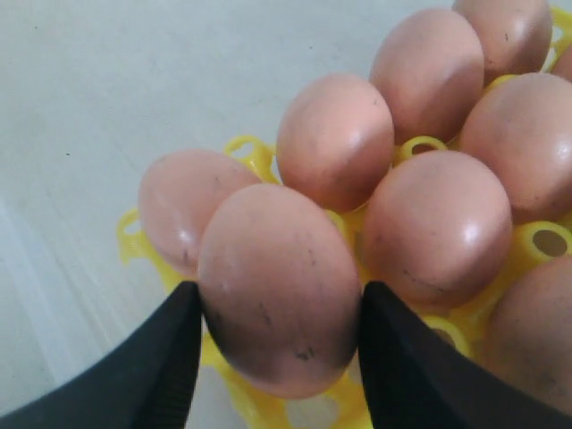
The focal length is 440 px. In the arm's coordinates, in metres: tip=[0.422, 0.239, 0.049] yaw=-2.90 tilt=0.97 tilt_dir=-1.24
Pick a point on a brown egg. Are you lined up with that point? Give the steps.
Brown egg: at (276, 255)
Going straight down, the gripper lands at: (282, 312)
Gap right in the image: about 0.002 m
Gap up in the image: about 0.003 m
Image right, in the arm's axes = (cos(yaw), sin(yaw)) = (cos(-2.90), sin(-2.90)) = (-0.971, -0.239)
Image up, in the arm's axes = (-sin(yaw), cos(yaw)) = (0.239, -0.971)
Move = gap right * image right + gap up * image up = 0.002 * (-0.971, -0.239) + 0.003 * (0.239, -0.971) = (-0.001, -0.003) m
Goal = tip + move = (0.422, 0.239) + (-0.001, -0.003) = (0.421, 0.236) m
Distance to move = sqrt((-0.001)^2 + (-0.003)^2) = 0.003 m
Lined up (within 0.02 m)? 0.003 < 0.02, so yes
